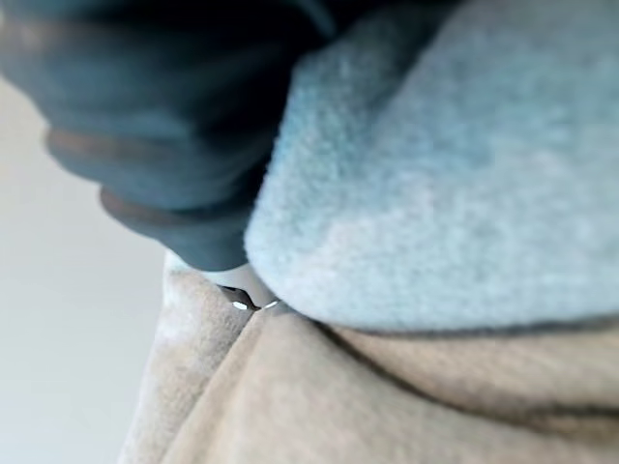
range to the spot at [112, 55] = 4 cm
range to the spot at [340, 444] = 6 cm
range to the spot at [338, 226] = 6 cm
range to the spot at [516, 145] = 4 cm
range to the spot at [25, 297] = 53 cm
